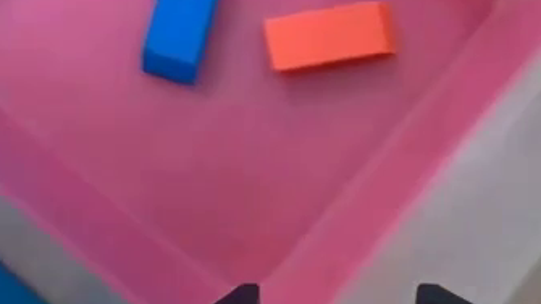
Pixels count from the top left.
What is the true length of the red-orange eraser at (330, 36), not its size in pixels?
Approximately 4.9 cm.
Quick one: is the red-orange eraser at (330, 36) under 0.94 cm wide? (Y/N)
N.
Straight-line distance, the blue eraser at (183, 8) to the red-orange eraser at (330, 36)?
Approximately 5.4 cm.
